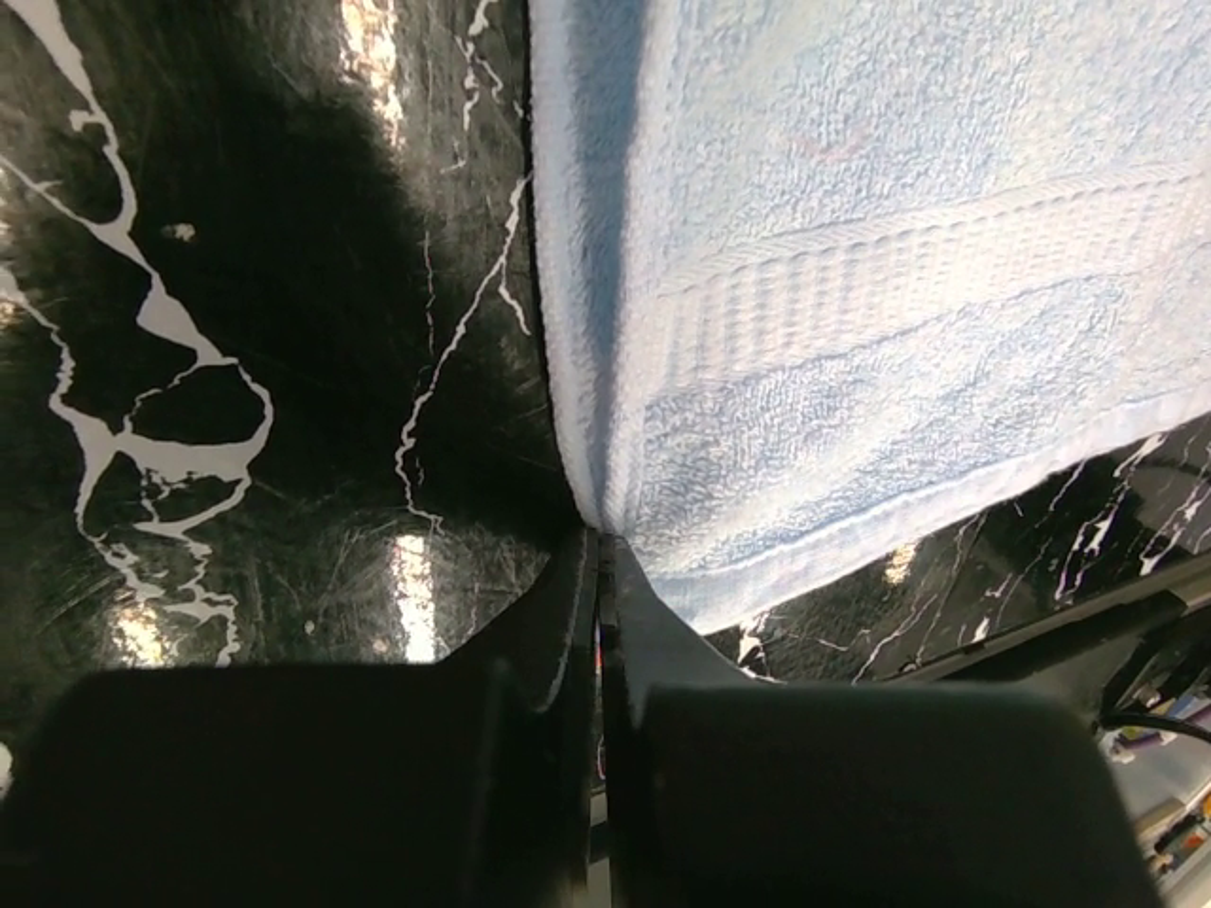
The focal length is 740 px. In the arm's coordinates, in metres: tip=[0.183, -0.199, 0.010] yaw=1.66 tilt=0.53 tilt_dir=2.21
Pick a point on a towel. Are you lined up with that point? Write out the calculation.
Towel: pixel (877, 254)
Spot straight below the gripper: (588, 542)
Offset right in the picture ≈ 0.060 m
Offset up in the picture ≈ 0.054 m
Picture right, in the arm's axes = (cos(yaw), sin(yaw)) = (cos(1.66), sin(1.66)) = (-0.089, 0.996)
Picture up, in the arm's axes = (-sin(yaw), cos(yaw)) = (-0.996, -0.089)
Move = offset right × picture right + offset up × picture up = 0.060 × (-0.089, 0.996) + 0.054 × (-0.996, -0.089) = (-0.059, 0.055) m
New position = tip + move = (0.183, -0.199) + (-0.059, 0.055) = (0.124, -0.144) m
Distance to move = √((-0.059)² + 0.055²) = 0.081 m
Lined up (within 0.02 m)? 0.081 ≥ 0.02, so no
